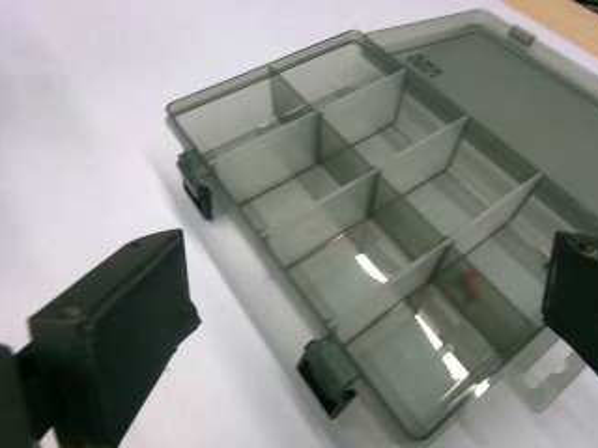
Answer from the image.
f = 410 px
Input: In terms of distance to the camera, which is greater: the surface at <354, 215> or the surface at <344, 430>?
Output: The surface at <354, 215>
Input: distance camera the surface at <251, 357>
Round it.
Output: 19 centimeters
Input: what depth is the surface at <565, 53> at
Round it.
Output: 30 centimeters
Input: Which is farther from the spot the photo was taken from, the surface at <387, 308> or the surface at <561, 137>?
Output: The surface at <561, 137>
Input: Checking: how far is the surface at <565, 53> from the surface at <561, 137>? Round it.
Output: 10 centimeters
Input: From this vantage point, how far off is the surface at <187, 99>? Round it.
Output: 22 centimeters
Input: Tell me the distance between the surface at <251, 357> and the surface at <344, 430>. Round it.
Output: 5 centimeters
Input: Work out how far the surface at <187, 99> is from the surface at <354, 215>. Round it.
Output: 11 centimeters
